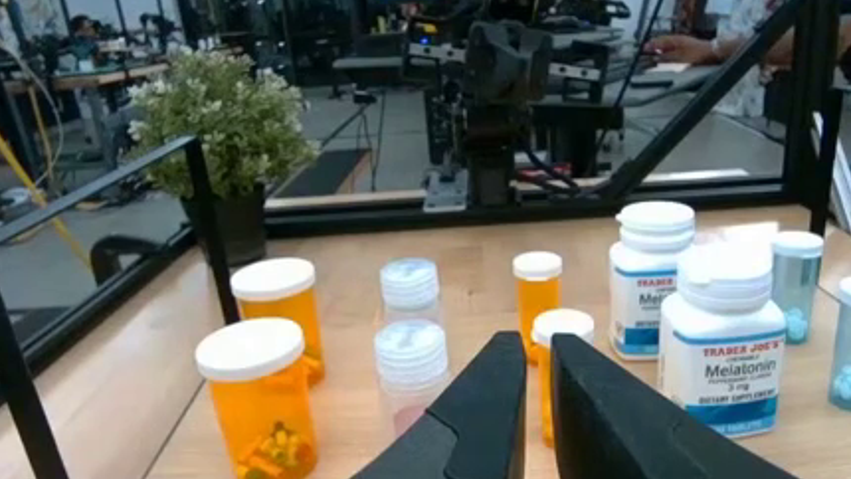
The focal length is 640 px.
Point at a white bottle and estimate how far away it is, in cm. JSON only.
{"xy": [725, 321], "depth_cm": 27.2}
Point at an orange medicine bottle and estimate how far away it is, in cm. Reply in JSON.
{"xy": [250, 359], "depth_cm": 26.6}
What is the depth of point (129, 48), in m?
4.529
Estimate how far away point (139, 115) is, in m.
0.610
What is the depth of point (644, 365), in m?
0.365
